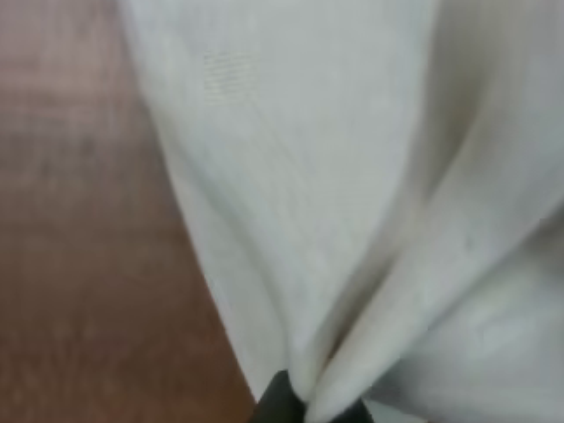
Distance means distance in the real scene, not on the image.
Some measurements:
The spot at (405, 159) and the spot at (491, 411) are 4.8 cm apart.
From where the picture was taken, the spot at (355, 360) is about 9.8 cm away.
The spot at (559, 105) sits 8.7 cm from the camera.
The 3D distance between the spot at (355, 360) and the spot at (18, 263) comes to 6.3 cm.
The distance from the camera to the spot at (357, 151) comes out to 9.5 cm.
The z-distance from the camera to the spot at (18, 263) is 10.6 cm.
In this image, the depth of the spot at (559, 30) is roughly 8.6 cm.
